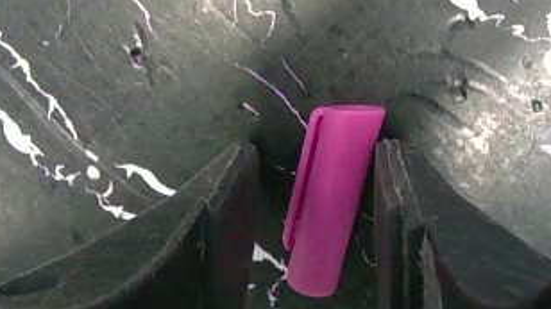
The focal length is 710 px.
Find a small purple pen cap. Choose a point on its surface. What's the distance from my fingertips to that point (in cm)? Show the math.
Where the fingertips would meet: pixel (315, 153), depth ≈ 14.9 cm
Small purple pen cap: pixel (342, 134), depth ≈ 14.2 cm
Forward = object depth - fingertip depth = 14.2 - 14.9 = -0.7 cm
Right of the fingertips ≈ 0.6 cm
Down from the fingertips ≈ -0.5 cm
Total distance = sqrt(forward^2 + right^2 + down^2) = sqrt((-0.7)^2 + 0.6^2 + (-0.5)^2) = 1.0 cm
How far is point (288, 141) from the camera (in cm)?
15.2
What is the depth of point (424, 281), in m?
0.075
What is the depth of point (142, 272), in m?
0.076
